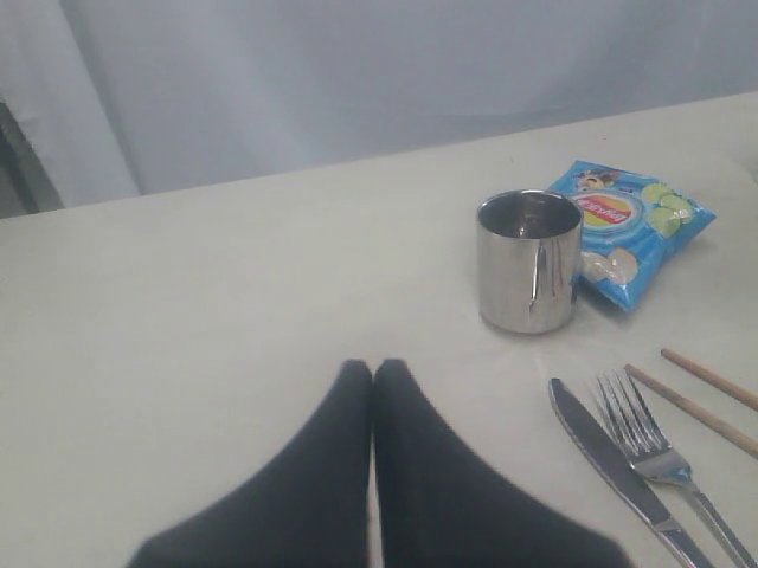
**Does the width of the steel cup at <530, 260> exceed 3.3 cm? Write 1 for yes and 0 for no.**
1

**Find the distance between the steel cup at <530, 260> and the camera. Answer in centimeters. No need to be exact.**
34 cm

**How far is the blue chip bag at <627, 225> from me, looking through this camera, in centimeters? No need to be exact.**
40 cm

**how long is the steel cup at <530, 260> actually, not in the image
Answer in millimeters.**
94 mm

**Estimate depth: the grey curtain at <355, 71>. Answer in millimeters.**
887 mm

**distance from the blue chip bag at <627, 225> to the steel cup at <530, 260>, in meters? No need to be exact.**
0.11 m

